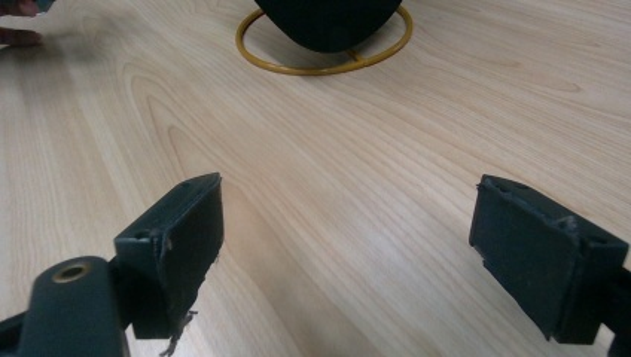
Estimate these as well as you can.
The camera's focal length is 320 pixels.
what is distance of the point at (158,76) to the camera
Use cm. 26.9 cm.
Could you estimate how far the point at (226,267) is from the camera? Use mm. 150 mm.
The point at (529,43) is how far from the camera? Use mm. 254 mm.
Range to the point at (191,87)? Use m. 0.253 m.
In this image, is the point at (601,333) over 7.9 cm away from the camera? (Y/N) Y.
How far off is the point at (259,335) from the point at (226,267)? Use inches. 1.4 in.
